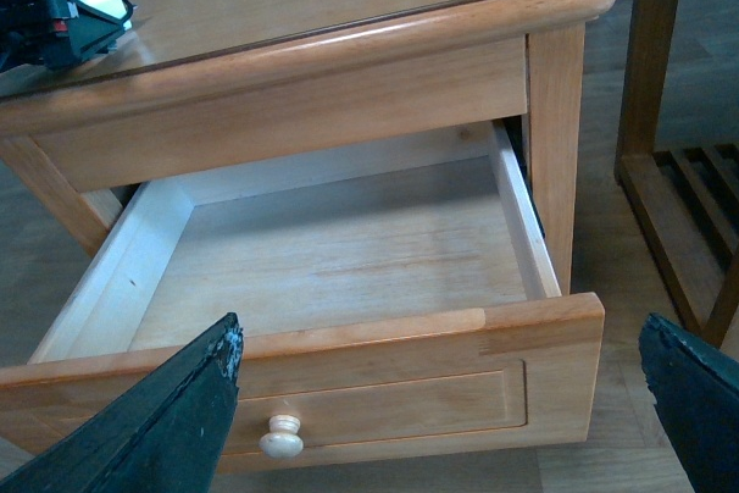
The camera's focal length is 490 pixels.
Up or down from the gripper's aim in the wrist cam: how far to the knob?
Answer:
175 millimeters down.
To grab the knob, do I steer left or right?
Answer:
Left.
how far forward must the claw go to be level with the knob
Answer:
98 millimeters.
